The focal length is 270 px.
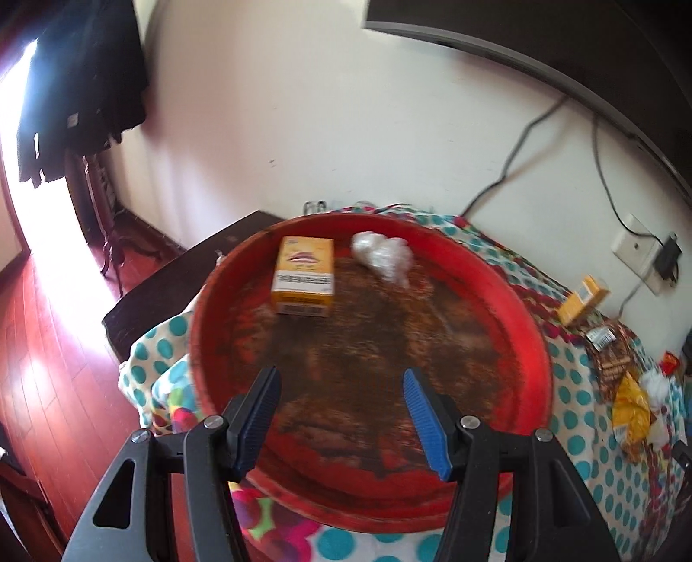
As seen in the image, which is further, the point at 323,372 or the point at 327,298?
the point at 327,298

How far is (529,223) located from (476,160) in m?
0.144

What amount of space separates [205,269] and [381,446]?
0.470 meters

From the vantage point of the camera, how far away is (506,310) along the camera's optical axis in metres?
0.270

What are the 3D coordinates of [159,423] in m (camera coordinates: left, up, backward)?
(0.215, -0.148, -0.234)

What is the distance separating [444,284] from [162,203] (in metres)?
1.269

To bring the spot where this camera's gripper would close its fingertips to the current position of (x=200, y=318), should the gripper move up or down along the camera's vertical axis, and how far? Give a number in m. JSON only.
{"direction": "up", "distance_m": 0.020}

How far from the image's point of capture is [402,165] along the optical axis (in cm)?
43.8

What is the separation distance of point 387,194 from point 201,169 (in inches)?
25.37

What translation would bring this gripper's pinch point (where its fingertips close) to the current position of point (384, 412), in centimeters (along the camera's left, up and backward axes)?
(-3.3, -5.3, -6.0)

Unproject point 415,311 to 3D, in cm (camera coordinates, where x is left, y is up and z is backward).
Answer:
(-7.8, -1.3, -27.2)

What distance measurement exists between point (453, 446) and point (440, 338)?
19.6 centimetres

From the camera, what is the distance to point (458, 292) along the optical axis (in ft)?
1.003

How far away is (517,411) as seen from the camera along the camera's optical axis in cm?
19.3

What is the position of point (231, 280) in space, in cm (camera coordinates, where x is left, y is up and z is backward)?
(10.3, 1.7, -23.5)

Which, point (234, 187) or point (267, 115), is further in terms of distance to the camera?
point (234, 187)

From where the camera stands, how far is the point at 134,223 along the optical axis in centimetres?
127.9

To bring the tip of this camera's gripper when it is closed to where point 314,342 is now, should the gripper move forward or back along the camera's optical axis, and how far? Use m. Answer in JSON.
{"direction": "forward", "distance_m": 0.098}

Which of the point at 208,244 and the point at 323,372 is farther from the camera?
the point at 208,244

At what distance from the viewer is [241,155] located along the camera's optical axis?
606 mm

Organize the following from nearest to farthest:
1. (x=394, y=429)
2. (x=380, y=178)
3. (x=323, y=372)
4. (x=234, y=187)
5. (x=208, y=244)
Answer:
(x=394, y=429), (x=323, y=372), (x=380, y=178), (x=208, y=244), (x=234, y=187)

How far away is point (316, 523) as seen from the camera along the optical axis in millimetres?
125

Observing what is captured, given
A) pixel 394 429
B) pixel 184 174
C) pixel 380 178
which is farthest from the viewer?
pixel 184 174

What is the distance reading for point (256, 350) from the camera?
21.2 cm

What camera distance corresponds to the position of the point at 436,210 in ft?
1.497

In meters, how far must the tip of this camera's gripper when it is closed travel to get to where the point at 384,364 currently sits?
0.101

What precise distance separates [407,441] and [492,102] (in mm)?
472
